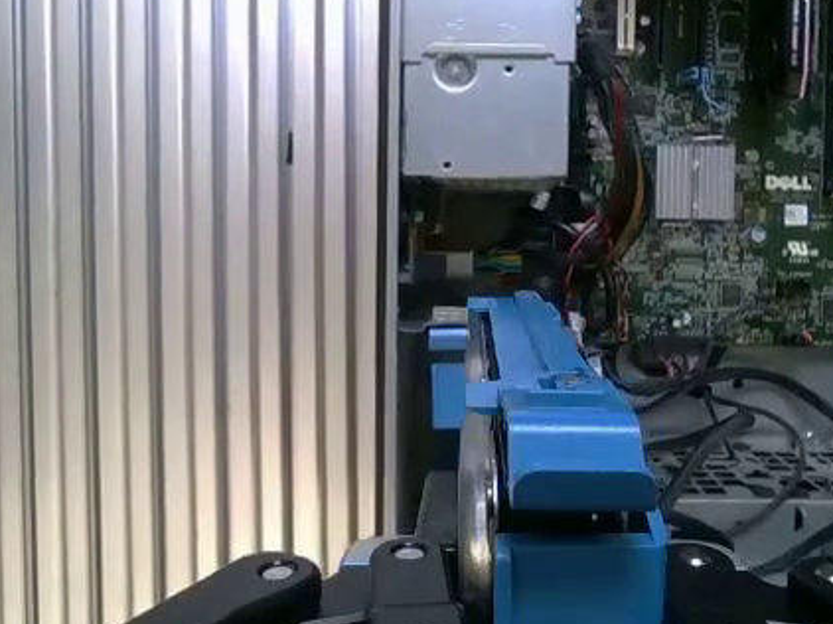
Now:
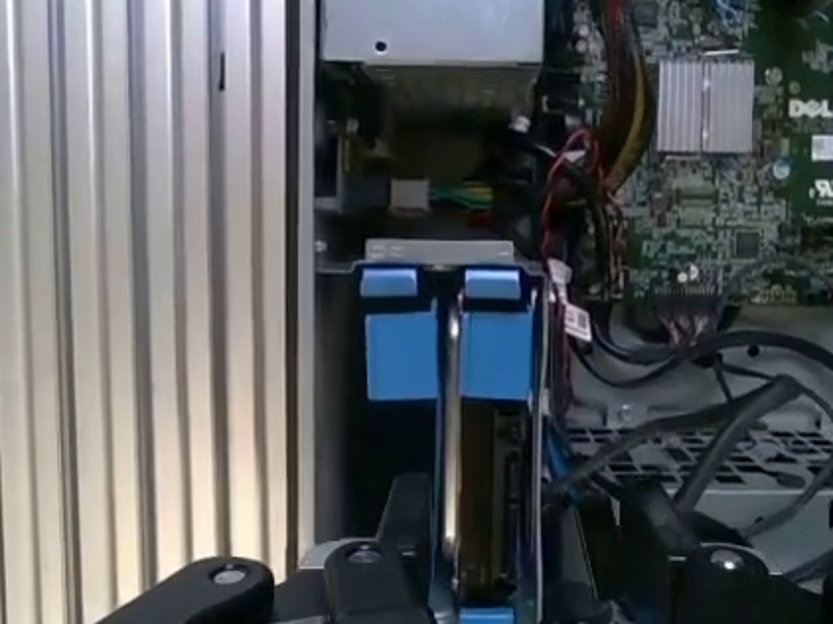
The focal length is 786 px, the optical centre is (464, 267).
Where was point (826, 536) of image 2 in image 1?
[791, 537]
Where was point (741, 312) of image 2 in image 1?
[726, 352]
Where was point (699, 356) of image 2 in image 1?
[692, 388]
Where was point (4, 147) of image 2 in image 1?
[109, 212]
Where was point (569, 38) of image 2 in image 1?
[583, 127]
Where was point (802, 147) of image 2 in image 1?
[776, 214]
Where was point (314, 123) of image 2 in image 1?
[397, 221]
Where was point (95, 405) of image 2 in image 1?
[182, 429]
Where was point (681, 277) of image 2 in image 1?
[676, 322]
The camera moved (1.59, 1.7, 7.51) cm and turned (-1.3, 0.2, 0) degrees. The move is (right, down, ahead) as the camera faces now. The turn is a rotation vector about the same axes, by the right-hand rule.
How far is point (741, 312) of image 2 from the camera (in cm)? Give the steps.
Match in image 1: (726, 352)
Lens distortion: small
Corrected for the turn = (726, 352) rotated by (1.3, -0.2, 0) degrees = (722, 334)
Parallax in y = 334 − 312 = 22 px
Pixels from centre = 334 − 267 = 67 px
Depth = (focal length × move down − pixels from centre × move ahead) / parallax = (786 × 1.7 − 67 × 7.51) / 22 = (1336.2 − 503.17) / 22 = 833.03 / 22 = 37.9 cm
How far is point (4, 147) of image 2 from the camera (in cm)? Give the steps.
Match in image 1: (109, 212)
Lens distortion: small
Corrected for the turn = (109, 212) rotated by (1.3, -0.2, 0) degrees = (105, 194)
Parallax in x = 105 − 4 = 101 px
Pixels from centre = 105 − 464 = -359 px
Depth = (focal length × move right − pixels from centre × move ahead) / parallax = (786 × 1.59 − (-359) × 7.51) / 101 = (1249.74 − (-2696.09)) / 101 = 3945.83 / 101 = 39.1 cm
